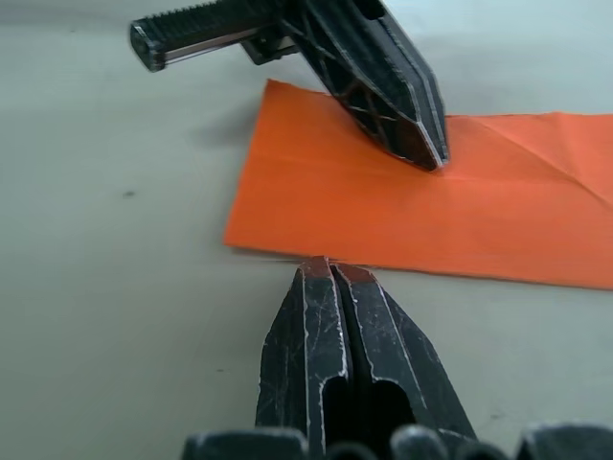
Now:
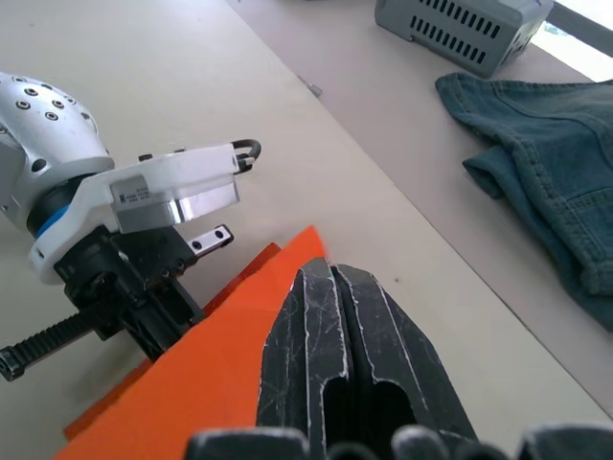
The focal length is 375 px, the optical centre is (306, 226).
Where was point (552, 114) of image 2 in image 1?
out of view
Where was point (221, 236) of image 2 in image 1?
moved
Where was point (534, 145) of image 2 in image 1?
out of view
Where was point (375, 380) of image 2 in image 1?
on the gripper
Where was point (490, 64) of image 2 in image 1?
out of view
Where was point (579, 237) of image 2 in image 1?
out of view
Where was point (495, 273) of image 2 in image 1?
out of view
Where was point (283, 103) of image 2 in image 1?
out of view
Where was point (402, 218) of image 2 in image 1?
out of view
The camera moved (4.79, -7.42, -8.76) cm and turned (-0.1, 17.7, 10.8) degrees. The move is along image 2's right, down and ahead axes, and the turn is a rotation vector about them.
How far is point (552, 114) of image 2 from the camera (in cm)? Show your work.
Same point in image 1: out of view, so can't triangulate
Depth by eye ≈ 36.8 cm
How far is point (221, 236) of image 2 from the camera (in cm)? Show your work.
Same point in image 1: it moved, so can't triangulate
Depth by eye ≈ 22.3 cm
